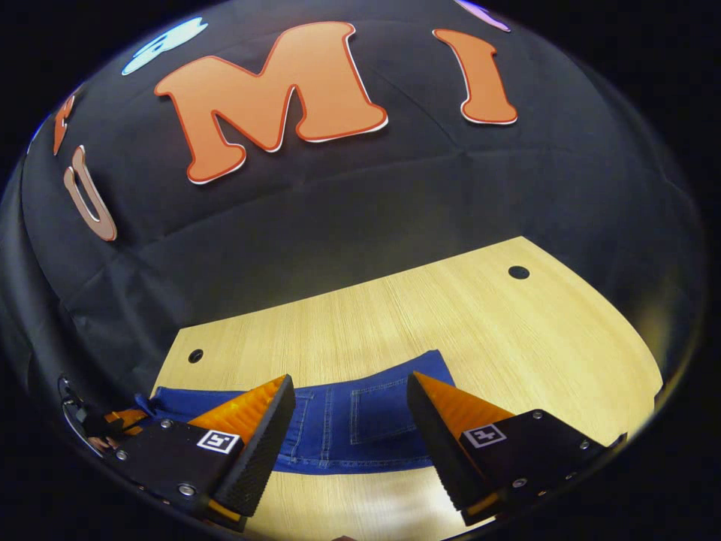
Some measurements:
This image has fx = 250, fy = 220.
Input: For my depth test, please say which of pixel (x=386, y=416) and pixel (x=369, y=307) is the farther object.
Output: Pixel (x=369, y=307) is the more distant one.
Input: Pixel (x=402, y=412) and pixel (x=162, y=276): which one is nearer to the camera?
Output: Pixel (x=402, y=412) is nearer.
Input: How far into the scene is pixel (x=441, y=336), counting from the camera?
Output: The camera is 38.9cm from pixel (x=441, y=336).
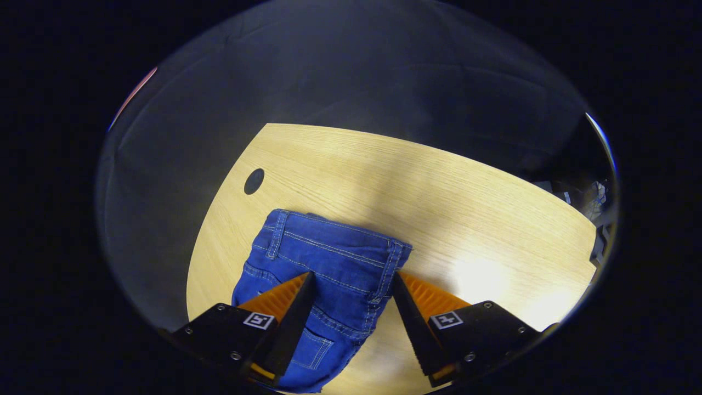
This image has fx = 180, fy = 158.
Input: For my depth test, please say which of pixel (x=398, y=326) and pixel (x=255, y=212) is the farther object.
Output: Pixel (x=255, y=212) is the more distant one.
Input: Pixel (x=407, y=240) and pixel (x=329, y=209): which one is nearer to the camera?
Output: Pixel (x=407, y=240) is nearer.
Input: How far into the scene is pixel (x=401, y=131), counting from the camera?
Output: The camera is 53.8cm from pixel (x=401, y=131).
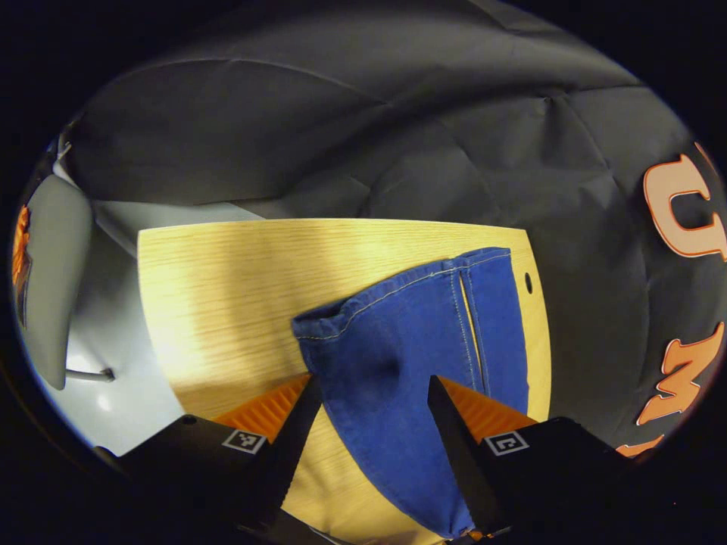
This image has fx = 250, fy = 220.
Input: For my depth test, please say which of pixel (x=465, y=171) and pixel (x=202, y=371) is the farther object.
Output: Pixel (x=465, y=171) is the more distant one.
Input: Pixel (x=551, y=144) and pixel (x=366, y=351): which one is nearer to the camera?
Output: Pixel (x=366, y=351) is nearer.
Input: How far into the scene is pixel (x=564, y=297), counting from the camera?
Output: The camera is 51.8cm from pixel (x=564, y=297).
